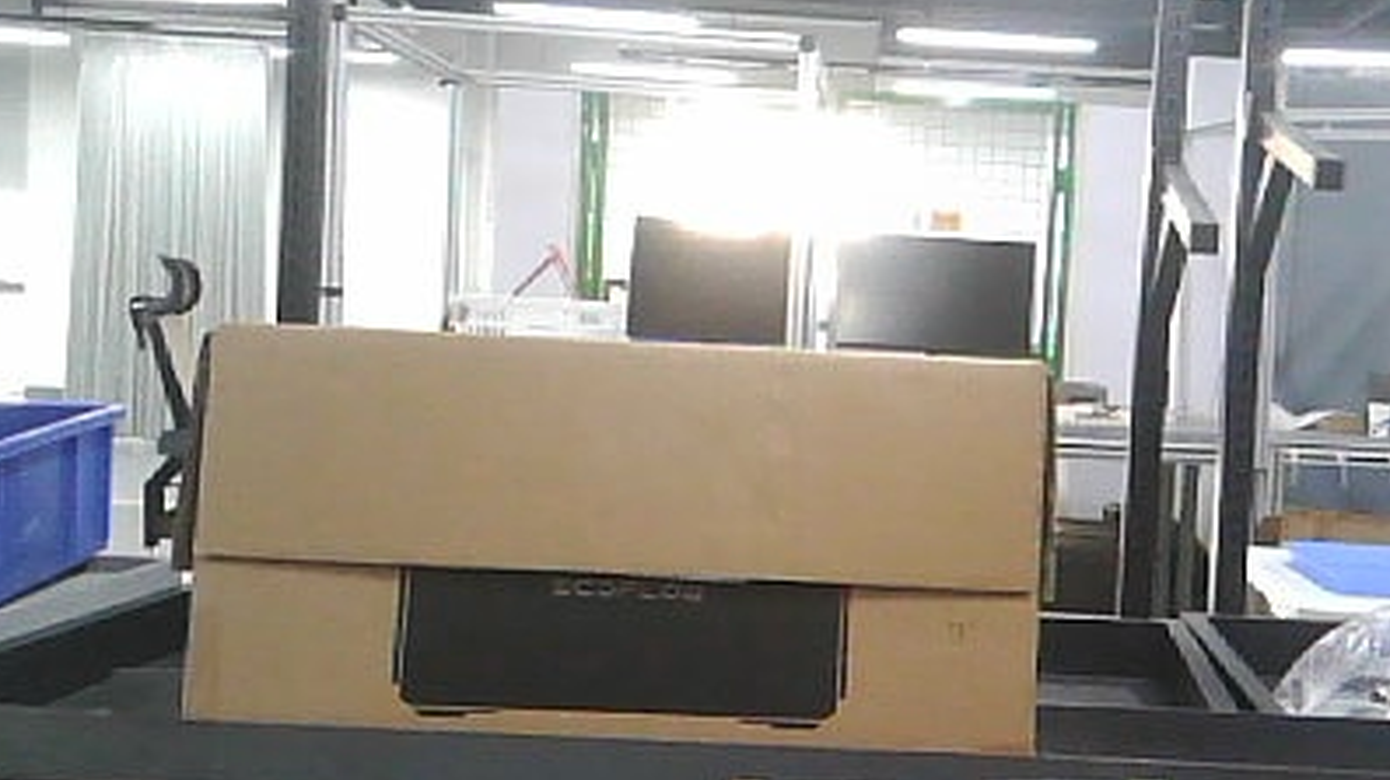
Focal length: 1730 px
In the wrist camera image, does the plastic bag at column 1384, row 666 need to be moved right or left to be at the package?
=> left
If a person carried the plastic bag at column 1384, row 666 to the package, would they be moving it farther from the camera or closer to the camera?
=> closer
Which way, up or down in the image, would the plastic bag at column 1384, row 666 have to slide to end up at the package?
=> up
is the package more than 10 cm across
(Y/N)
=> Y
